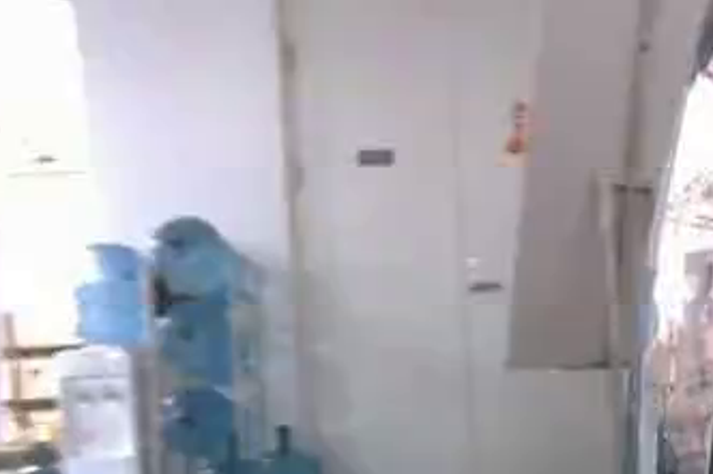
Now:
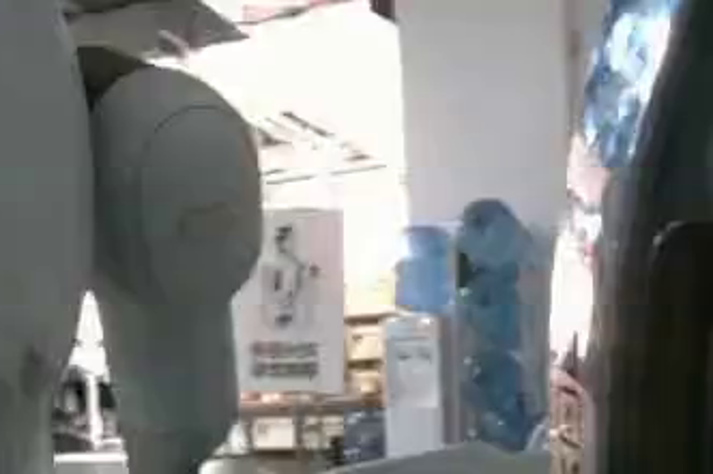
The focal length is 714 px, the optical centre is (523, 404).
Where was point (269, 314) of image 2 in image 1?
out of view
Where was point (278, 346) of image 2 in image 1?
out of view
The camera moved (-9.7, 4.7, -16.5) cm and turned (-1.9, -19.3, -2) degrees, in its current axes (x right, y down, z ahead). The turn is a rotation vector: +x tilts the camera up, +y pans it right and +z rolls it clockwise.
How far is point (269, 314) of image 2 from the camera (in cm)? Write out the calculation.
In image 1: out of view, so can't triangulate
Depth by eye: about 254.9 cm
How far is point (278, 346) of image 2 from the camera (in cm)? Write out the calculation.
In image 1: out of view, so can't triangulate
Depth by eye: about 255.4 cm
